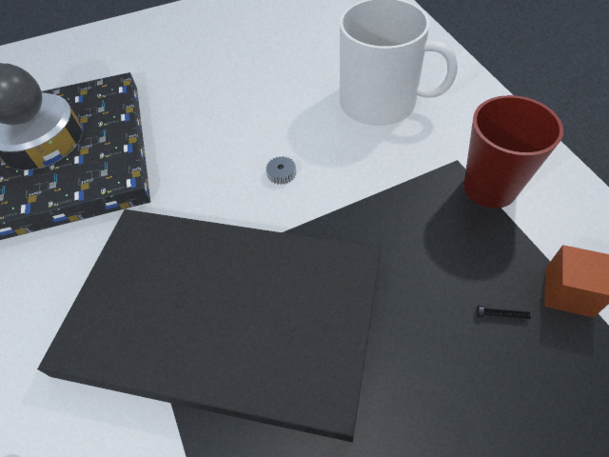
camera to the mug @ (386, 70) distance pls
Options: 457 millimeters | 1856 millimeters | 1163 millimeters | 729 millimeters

457 millimeters

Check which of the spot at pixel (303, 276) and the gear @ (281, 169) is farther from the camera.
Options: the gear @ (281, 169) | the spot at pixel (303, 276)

the gear @ (281, 169)

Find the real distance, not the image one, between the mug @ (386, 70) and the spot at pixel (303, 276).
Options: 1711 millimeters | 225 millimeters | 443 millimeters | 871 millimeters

225 millimeters

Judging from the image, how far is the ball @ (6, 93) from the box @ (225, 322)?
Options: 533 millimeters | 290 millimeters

290 millimeters

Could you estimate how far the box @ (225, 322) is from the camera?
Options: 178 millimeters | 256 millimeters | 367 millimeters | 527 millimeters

367 millimeters

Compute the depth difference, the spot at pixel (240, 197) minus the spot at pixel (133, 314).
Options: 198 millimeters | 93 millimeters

93 millimeters

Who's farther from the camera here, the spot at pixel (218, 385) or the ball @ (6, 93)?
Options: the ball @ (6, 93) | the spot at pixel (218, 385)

the ball @ (6, 93)

